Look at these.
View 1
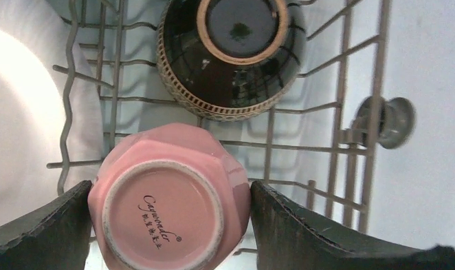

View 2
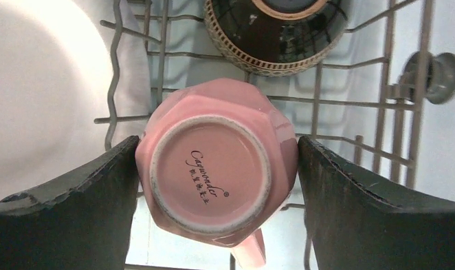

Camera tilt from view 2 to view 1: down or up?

up

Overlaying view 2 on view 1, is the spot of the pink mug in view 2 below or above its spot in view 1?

above

